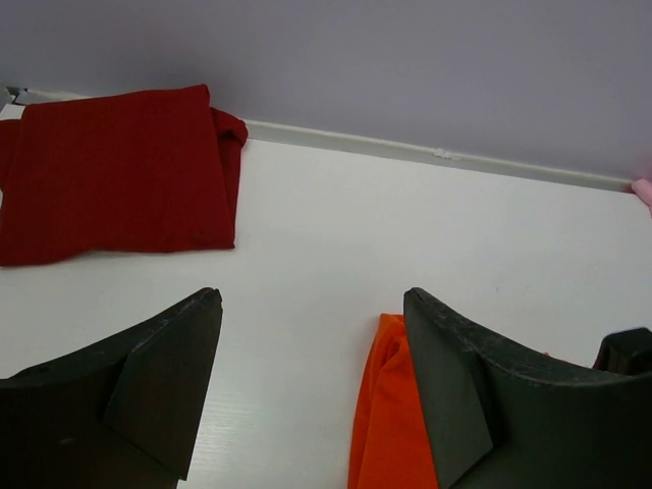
Does pixel column 299, row 102 fall at a range of less than 0.26 m from the camera? Reply YES or NO.
NO
how far away is pixel column 243, row 300 from the camera in this shot
Measure in metres. Reply in plain English.
In camera coordinates, pixel column 243, row 300 has a depth of 0.44 m.
Pixel column 320, row 172 nearer to the lens than pixel column 454, row 366? Reply YES or NO.
NO
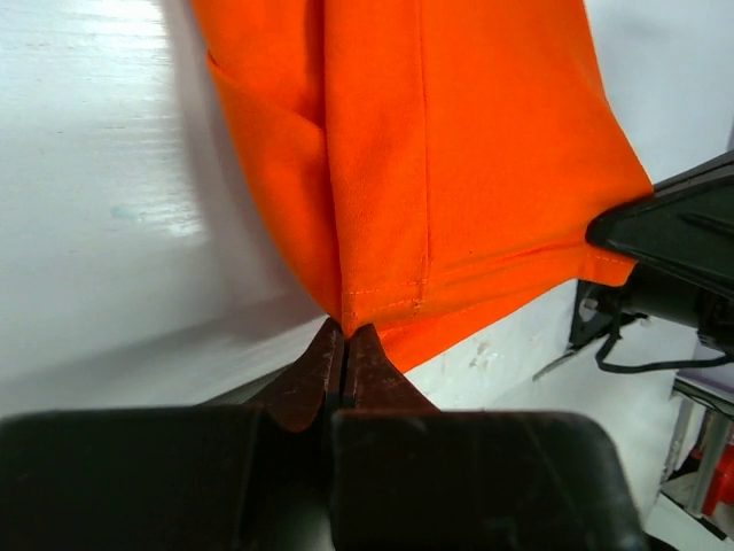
Does pixel column 556, row 307 fall at a range of less than 0.6 m from the camera? Reply YES or NO.
YES
how far away is pixel column 439, row 141 from the camera in this shot
Measure in metres. Reply in plain English.
In camera coordinates, pixel column 439, row 141 has a depth of 0.15 m.
Pixel column 475, row 200 nearer to the lens than pixel column 103, row 37? Reply YES or NO.
NO
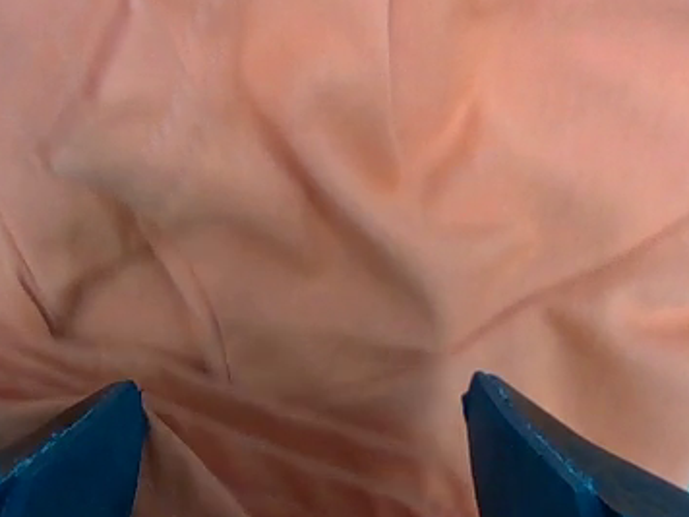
Does pixel column 8, row 328 fall at a range of less than 0.4 m from the camera? Reply YES or NO.
YES
how far away is pixel column 299, row 510 from the camera in this shot
Measure in metres. Reply in plain English.
In camera coordinates, pixel column 299, row 510 has a depth of 0.17 m.
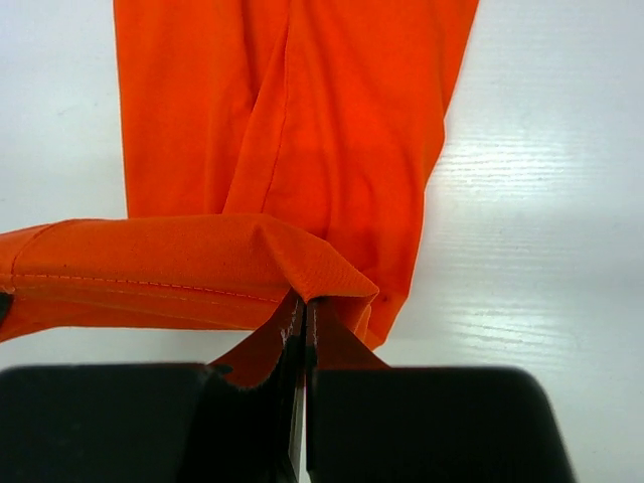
Does pixel column 192, row 226 fall at a range of less than 0.07 m from the camera? Reply YES or NO.
NO
how far away is pixel column 519, row 183 from the camera in this shot
Measure in metres. Reply in plain English.
In camera coordinates, pixel column 519, row 183 has a depth of 0.23 m.
